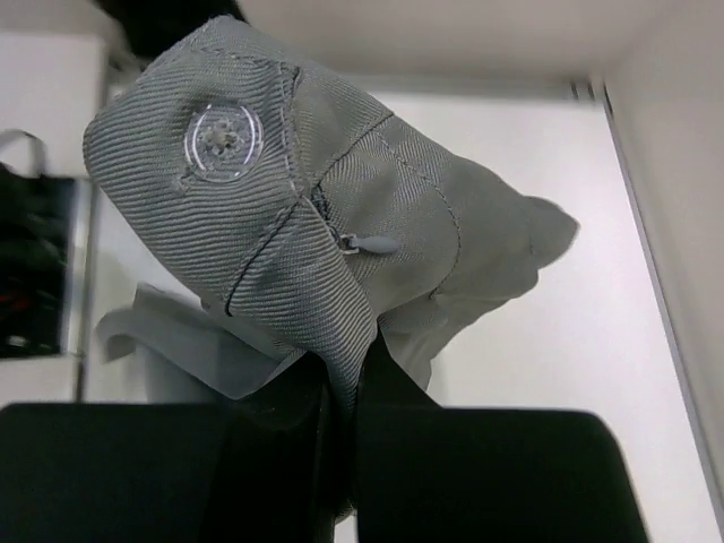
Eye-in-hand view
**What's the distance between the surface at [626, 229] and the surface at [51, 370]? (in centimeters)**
73 cm

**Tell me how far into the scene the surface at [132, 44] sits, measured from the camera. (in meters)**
0.23 m

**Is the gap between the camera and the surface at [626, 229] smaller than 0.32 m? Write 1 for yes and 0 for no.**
0

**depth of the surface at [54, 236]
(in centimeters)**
48 cm

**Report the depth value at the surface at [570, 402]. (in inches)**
21 in

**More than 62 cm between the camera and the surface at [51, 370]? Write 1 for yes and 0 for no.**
0

